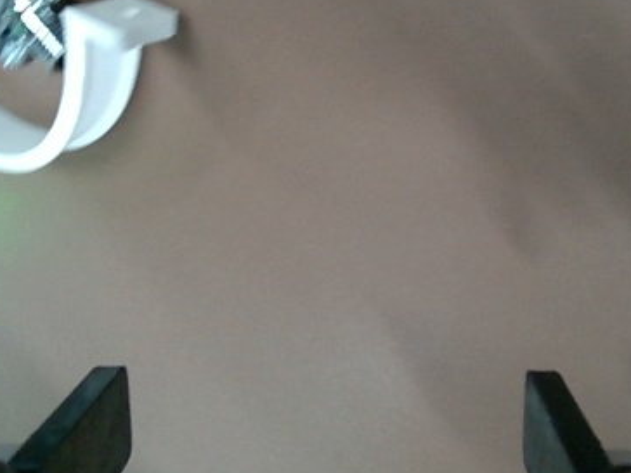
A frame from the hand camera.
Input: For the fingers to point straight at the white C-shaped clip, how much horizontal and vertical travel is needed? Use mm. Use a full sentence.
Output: For a straight-on approach to the white C-shaped clip, shift the end effector 68 mm left and 95 mm up.
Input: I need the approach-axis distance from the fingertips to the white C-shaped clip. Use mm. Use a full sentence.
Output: For the fingertips to be even with the white C-shaped clip, the arm must advance 46 mm.
